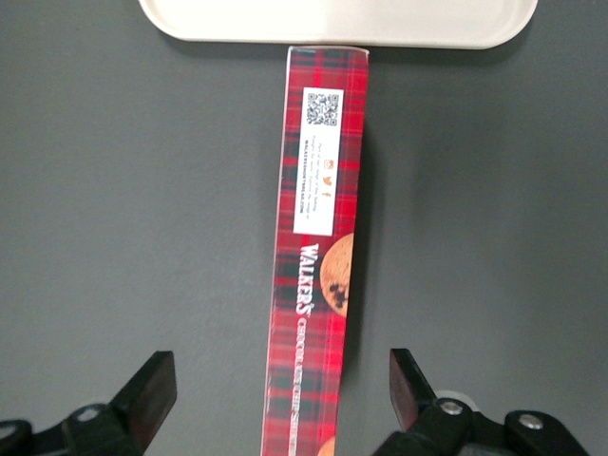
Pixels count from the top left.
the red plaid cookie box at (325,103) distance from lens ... 18 centimetres
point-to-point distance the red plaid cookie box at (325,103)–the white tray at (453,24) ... 13 centimetres
